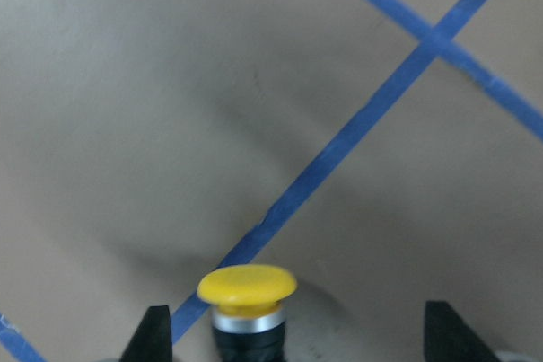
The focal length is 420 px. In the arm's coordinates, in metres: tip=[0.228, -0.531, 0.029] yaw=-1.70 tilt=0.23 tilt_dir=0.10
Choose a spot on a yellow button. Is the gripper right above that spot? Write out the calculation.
Yellow button: at (246, 290)
Spot straight below the gripper: (293, 296)
Offset right in the picture ≈ -0.018 m
Offset up in the picture ≈ 0.011 m
Picture right, in the arm's axes = (cos(yaw), sin(yaw)) = (cos(-1.70), sin(-1.70)) = (-0.129, -0.992)
Picture up, in the arm's axes = (-sin(yaw), cos(yaw)) = (0.992, -0.129)
Move = offset right * picture right + offset up * picture up = -0.018 * (-0.129, -0.992) + 0.011 * (0.992, -0.129) = (0.013, 0.016) m
New position = tip + move = (0.228, -0.531) + (0.013, 0.016) = (0.241, -0.515) m
Distance to move = sqrt(0.013^2 + 0.016^2) = 0.021 m
Lined up (within 0.02 m)? 0.021 >= 0.02, so no
